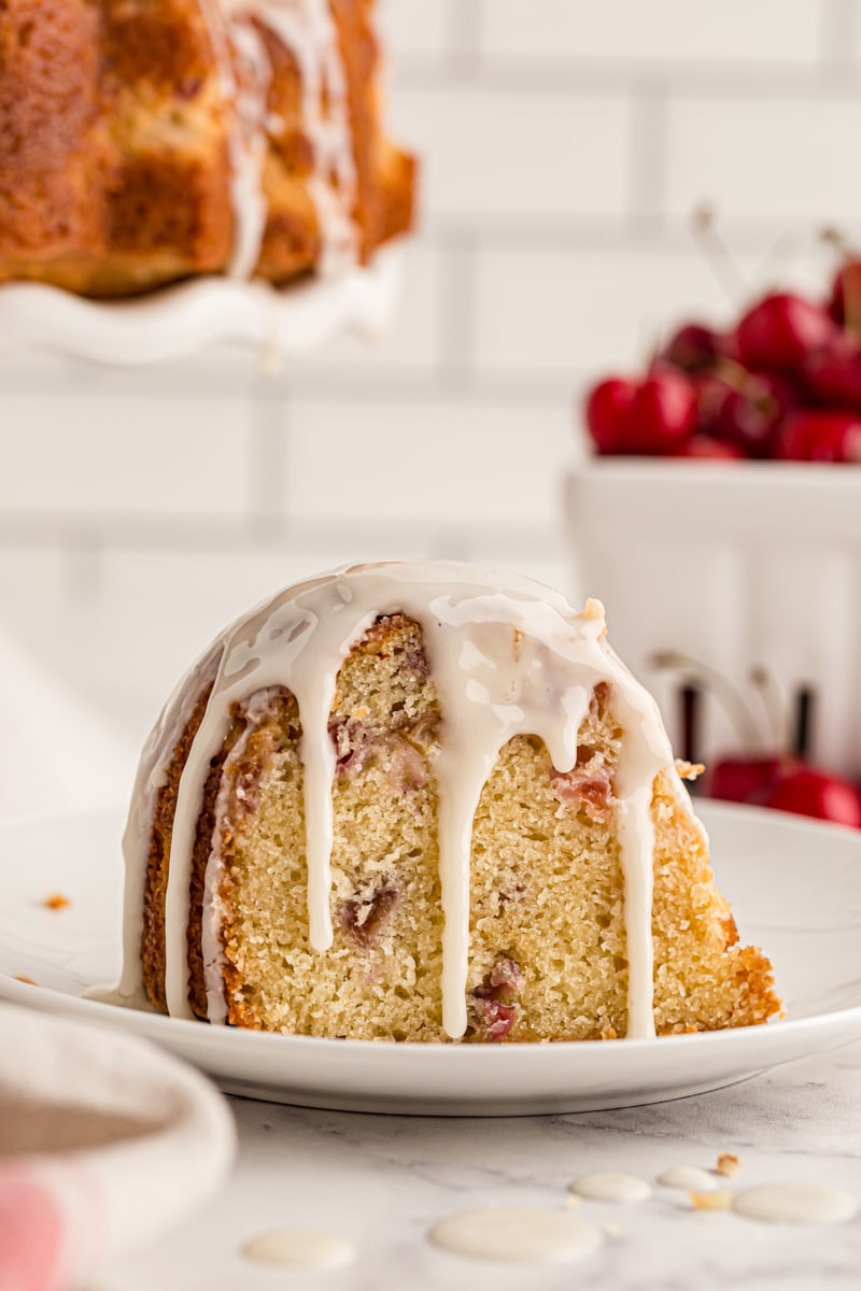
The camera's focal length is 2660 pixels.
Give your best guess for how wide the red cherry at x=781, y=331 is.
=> 22 millimeters
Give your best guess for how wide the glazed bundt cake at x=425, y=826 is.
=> 98 millimeters
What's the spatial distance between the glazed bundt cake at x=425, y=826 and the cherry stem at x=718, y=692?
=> 201 millimeters
